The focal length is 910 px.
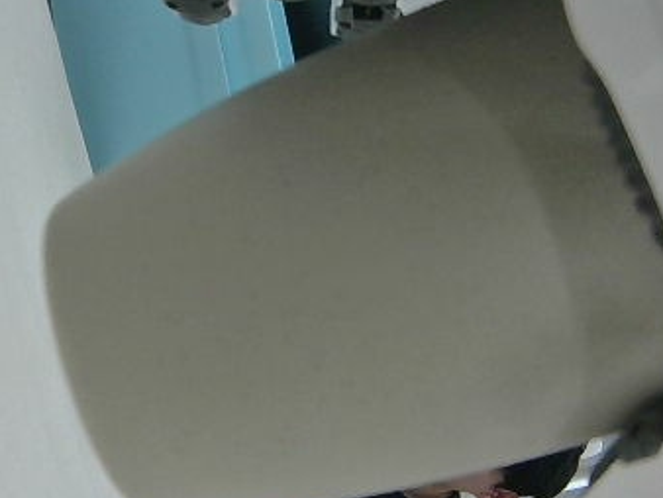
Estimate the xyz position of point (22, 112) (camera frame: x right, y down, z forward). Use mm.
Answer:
(-148, -65, 424)

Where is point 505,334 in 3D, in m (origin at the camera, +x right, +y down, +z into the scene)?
(0.021, 0.010, 0.112)

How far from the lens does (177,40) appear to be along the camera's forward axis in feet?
1.719

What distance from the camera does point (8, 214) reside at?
38.6cm

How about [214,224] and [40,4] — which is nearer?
[214,224]

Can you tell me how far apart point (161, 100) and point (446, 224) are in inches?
17.26

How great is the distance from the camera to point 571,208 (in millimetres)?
108

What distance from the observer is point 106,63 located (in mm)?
524

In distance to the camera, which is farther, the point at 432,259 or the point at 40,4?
the point at 40,4

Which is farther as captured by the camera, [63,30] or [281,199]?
[63,30]

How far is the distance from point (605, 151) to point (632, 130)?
0.076 ft

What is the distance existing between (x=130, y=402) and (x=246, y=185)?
3.4 centimetres

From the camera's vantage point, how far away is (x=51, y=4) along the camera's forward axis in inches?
20.66

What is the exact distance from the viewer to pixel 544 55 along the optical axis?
0.364ft

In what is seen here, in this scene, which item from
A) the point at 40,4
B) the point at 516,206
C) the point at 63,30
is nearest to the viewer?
the point at 516,206

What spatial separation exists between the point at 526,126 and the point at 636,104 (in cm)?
2.8

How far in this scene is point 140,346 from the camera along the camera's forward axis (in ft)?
0.403

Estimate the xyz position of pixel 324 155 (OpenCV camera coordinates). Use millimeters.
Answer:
(-1, -12, 116)

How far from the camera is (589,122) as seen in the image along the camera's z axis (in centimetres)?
10.8

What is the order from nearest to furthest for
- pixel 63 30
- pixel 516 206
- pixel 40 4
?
pixel 516 206
pixel 40 4
pixel 63 30

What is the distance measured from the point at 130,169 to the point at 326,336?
0.130 ft

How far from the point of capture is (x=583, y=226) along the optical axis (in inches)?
4.25

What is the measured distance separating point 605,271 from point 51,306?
0.075 meters
